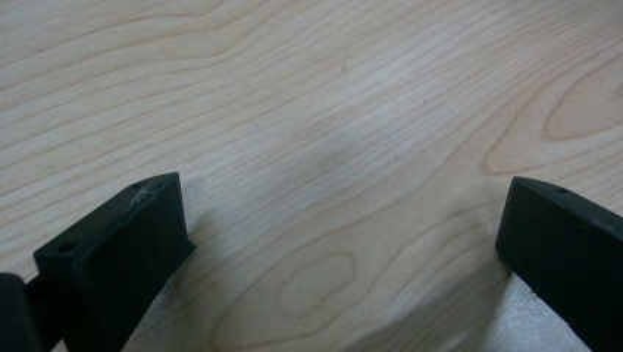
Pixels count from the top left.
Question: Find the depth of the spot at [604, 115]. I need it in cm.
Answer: 11.6 cm from the camera.

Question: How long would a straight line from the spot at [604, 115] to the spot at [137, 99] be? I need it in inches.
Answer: That's roughly 6.8 in.

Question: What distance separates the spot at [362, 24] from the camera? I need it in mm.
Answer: It's 134 mm away.

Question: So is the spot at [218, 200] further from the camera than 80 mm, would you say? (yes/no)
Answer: Yes.

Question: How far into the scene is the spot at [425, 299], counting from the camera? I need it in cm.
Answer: Depth: 9.0 cm.

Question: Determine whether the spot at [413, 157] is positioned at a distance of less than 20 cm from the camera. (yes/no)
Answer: Yes.

